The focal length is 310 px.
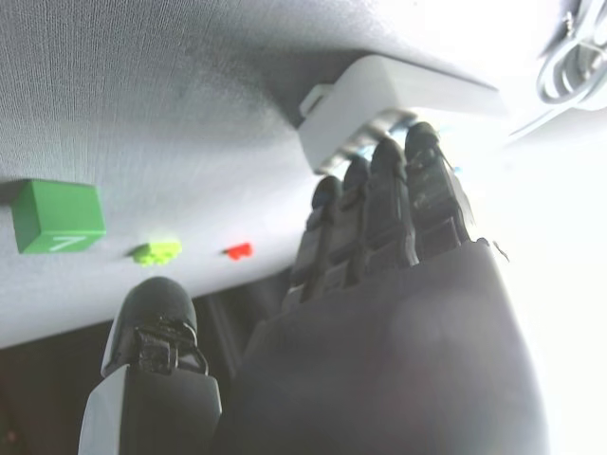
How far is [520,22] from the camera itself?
147 mm

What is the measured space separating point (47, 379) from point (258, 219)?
626 mm

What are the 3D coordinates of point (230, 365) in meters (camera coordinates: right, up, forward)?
(-0.237, -0.340, 0.809)

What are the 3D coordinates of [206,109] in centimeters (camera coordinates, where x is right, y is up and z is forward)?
(-4.9, 5.4, 13.0)

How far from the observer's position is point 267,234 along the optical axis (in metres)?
0.40

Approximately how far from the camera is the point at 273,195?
0.26m

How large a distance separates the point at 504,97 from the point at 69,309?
526 millimetres

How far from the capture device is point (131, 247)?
10.12 inches

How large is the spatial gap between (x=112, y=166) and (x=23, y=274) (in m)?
0.16

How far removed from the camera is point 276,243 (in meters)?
0.48

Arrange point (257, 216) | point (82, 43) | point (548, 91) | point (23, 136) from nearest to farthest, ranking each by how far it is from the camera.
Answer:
point (82, 43), point (23, 136), point (548, 91), point (257, 216)

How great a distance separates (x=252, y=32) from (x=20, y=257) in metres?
0.21

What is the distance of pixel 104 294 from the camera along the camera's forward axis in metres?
0.38

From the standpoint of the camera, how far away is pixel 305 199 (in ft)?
1.01

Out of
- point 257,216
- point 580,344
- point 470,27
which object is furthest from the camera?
point 580,344

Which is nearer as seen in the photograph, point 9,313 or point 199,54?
point 199,54

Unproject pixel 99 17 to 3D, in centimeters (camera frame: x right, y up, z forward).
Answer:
(-5.9, 5.8, 7.9)

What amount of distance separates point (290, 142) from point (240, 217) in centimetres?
12.4

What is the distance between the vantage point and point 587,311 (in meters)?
0.51

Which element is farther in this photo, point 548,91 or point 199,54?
point 548,91

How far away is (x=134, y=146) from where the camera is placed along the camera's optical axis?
0.14m

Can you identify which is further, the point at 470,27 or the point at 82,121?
the point at 470,27

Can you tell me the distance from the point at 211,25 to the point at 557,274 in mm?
640
